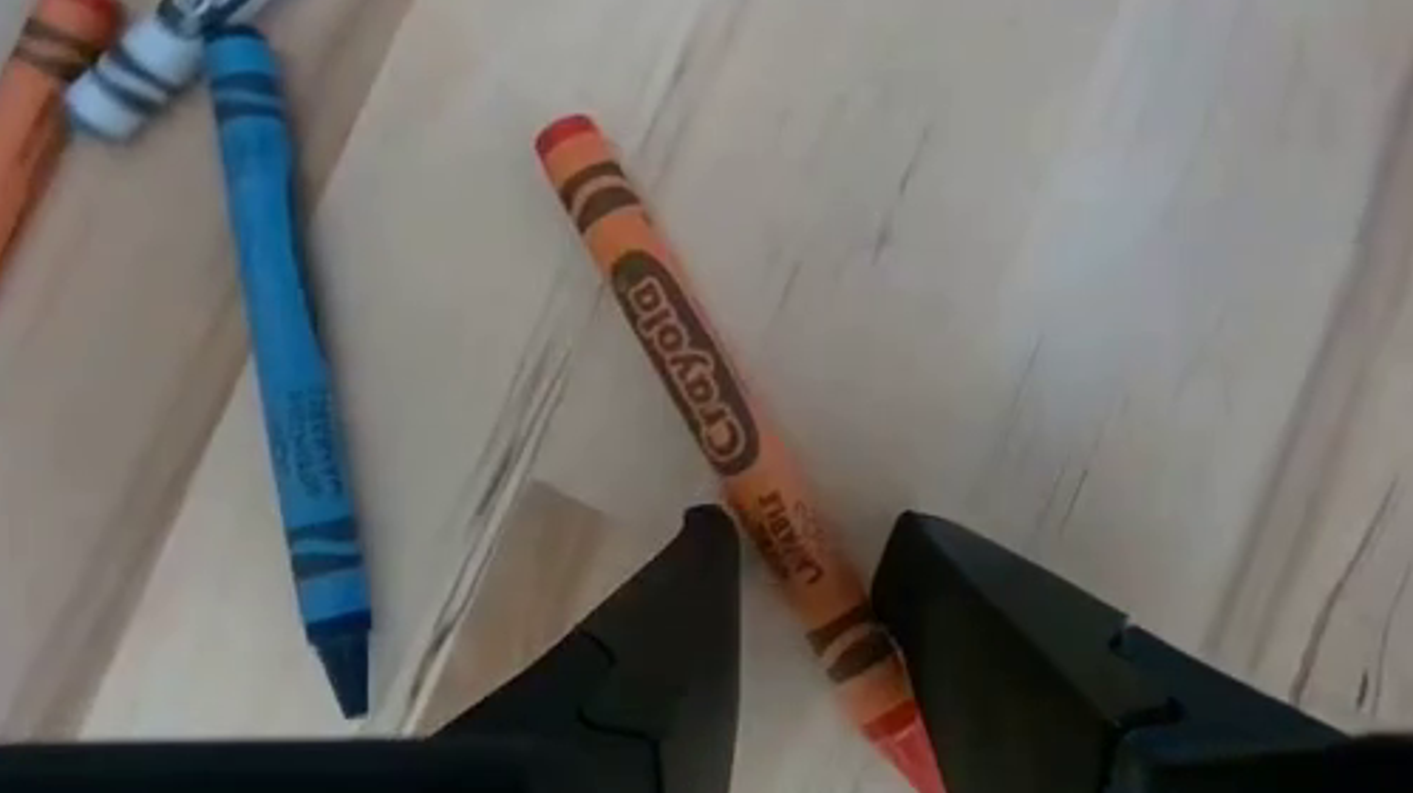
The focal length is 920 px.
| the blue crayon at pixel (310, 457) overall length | 7 centimetres |
